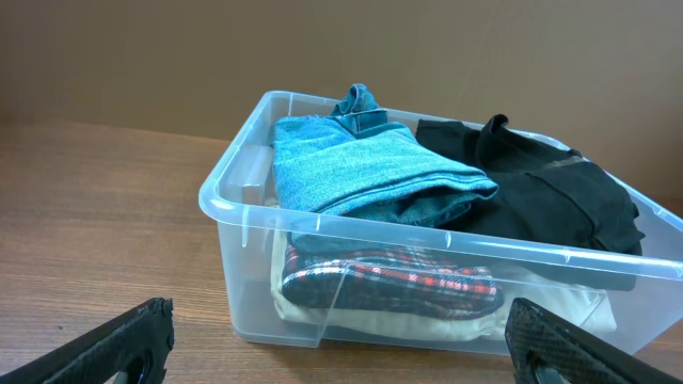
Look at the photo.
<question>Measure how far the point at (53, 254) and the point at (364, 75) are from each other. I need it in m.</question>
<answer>Estimated: 0.462 metres.</answer>
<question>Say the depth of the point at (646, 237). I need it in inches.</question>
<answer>Its depth is about 11.5 inches.</answer>
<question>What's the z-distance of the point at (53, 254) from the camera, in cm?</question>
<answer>31.5 centimetres or so.</answer>
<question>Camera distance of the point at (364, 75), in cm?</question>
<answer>I'd estimate 56.3 centimetres.</answer>
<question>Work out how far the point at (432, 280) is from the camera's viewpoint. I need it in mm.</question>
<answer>234 millimetres.</answer>
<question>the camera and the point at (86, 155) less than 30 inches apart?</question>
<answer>yes</answer>
